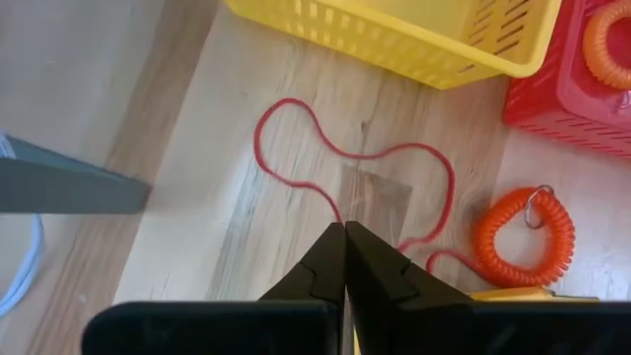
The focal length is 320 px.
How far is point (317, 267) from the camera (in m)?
0.071
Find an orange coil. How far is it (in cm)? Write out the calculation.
Position in the image: (503, 274)
Endpoints: (474, 240), (573, 234)
Span in pixels = √((573 - 474)² + (240 - 234)²) = 99 px
True span ≈ 5.2 cm
Depth = focal length × true span / span in pixels = 320 × 5.2 / 99 = 16.8 cm
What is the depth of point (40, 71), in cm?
16.5
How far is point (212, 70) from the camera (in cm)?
17.0
